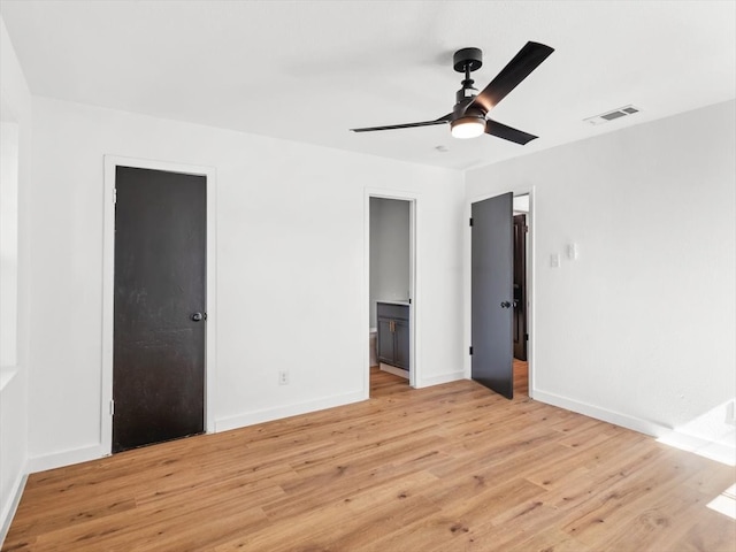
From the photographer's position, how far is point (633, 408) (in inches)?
133

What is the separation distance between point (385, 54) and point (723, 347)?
116 inches

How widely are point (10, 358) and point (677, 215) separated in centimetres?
442

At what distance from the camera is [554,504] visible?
2.29 metres

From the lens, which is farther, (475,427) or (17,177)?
(475,427)

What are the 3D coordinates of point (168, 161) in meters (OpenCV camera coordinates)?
(-1.49, -0.86, 3.16)

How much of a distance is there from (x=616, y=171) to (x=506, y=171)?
1159mm

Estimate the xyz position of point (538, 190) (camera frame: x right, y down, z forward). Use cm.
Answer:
(166, -84, 412)

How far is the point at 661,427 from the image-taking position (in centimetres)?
318

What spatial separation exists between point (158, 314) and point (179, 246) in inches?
20.9

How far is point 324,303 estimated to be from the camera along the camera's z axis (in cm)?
392

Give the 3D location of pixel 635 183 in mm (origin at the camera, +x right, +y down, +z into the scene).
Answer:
(2130, -737, 3367)

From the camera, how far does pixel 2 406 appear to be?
2.08 meters

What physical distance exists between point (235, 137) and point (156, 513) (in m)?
2.68

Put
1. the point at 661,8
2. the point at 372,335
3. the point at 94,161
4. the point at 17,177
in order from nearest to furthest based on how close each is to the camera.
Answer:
the point at 661,8 < the point at 17,177 < the point at 94,161 < the point at 372,335

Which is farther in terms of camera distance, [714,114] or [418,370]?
[418,370]

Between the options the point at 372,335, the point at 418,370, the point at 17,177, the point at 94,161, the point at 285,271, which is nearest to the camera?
the point at 17,177

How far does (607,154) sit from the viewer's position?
355cm

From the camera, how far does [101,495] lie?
2416 millimetres

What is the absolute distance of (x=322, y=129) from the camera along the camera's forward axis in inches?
136

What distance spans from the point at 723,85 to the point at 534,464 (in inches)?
105

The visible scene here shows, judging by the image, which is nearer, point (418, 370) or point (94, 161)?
point (94, 161)

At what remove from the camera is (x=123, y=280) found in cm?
303
